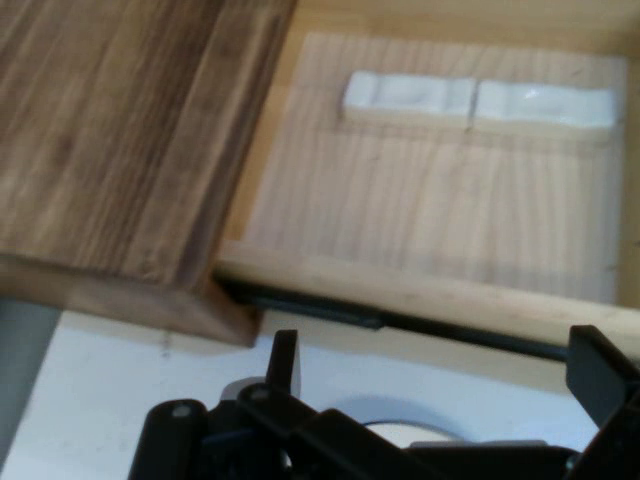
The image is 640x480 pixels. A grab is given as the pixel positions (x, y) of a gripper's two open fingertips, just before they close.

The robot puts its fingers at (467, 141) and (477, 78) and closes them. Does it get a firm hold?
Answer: Yes

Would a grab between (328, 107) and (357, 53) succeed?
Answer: No

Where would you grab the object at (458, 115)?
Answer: [[478, 72], [482, 149]]

